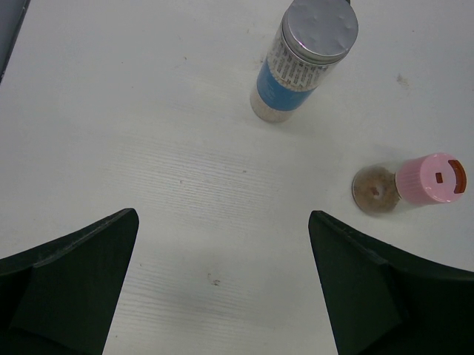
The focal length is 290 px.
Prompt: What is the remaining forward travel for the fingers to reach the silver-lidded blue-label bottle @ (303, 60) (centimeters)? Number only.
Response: 13.3

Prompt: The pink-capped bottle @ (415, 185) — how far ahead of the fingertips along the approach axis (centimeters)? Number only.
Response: 8.1

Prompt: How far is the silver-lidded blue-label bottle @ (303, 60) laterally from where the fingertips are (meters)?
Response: right: 0.058

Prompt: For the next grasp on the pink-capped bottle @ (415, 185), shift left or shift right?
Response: right

